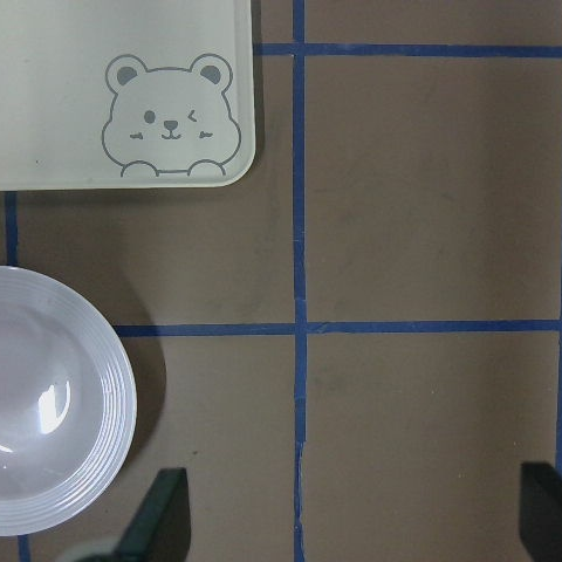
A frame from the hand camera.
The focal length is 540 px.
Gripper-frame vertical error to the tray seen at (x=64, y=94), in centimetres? Go 18.0 centimetres up.
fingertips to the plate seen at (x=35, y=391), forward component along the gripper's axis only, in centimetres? About 30.0 centimetres, forward only.
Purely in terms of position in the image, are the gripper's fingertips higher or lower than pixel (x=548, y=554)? In the image, the gripper's fingertips appear higher than pixel (x=548, y=554).
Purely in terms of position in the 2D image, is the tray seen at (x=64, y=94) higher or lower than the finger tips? The tray seen at (x=64, y=94) is higher in the 2D image.
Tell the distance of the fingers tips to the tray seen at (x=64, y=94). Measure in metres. 0.422 metres, roughly.
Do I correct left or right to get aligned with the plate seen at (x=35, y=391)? Confirmed: left.
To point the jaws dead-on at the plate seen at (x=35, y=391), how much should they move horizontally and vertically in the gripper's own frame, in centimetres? Go 24.8 centimetres left and 7.1 centimetres down.
